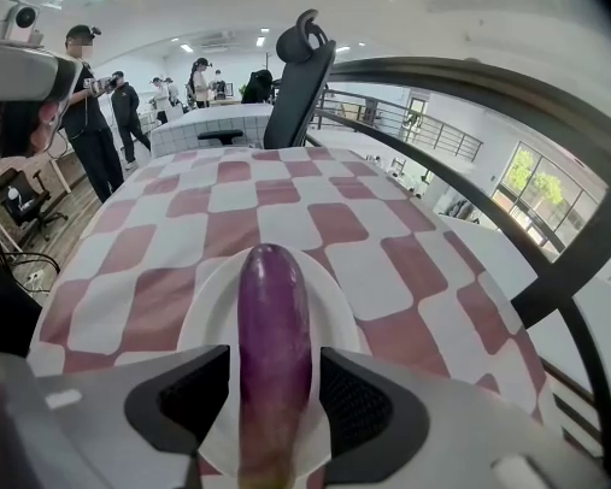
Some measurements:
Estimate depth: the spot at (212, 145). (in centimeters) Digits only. 91.5
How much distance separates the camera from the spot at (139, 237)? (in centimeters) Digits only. 18.1
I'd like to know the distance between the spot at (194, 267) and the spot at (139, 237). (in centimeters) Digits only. 11.1
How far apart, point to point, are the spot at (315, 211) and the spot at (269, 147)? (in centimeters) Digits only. 72.6
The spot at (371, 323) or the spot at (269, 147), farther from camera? spot at (269, 147)
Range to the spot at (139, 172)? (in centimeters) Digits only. 32.7
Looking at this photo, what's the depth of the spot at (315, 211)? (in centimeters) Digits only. 26.2
